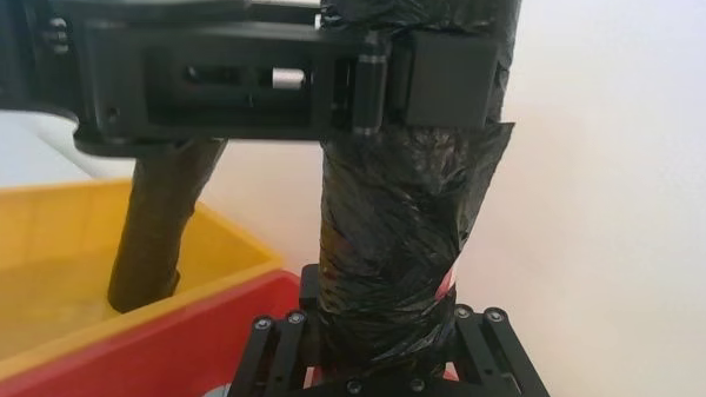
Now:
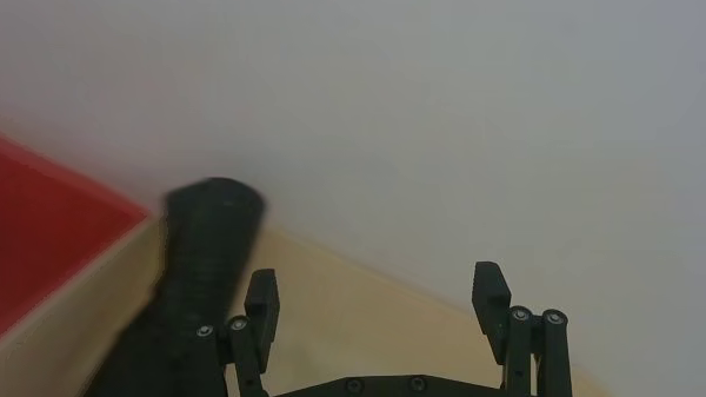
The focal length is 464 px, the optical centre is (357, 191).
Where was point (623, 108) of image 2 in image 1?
out of view
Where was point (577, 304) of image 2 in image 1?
out of view
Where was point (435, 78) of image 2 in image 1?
out of view
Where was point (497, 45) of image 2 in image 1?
out of view
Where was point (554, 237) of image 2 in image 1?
out of view
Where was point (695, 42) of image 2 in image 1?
out of view
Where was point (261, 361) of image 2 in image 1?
on the gripper
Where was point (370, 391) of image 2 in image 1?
on the gripper
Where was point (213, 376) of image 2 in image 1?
on the gripper
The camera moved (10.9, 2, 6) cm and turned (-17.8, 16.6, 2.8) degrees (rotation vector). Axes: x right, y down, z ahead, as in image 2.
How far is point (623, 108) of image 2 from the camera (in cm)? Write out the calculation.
Match in image 1: out of view, so can't triangulate
Depth by eye ≈ 24.1 cm
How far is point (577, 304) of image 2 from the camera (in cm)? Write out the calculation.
Match in image 1: out of view, so can't triangulate
Depth by eye ≈ 29.8 cm
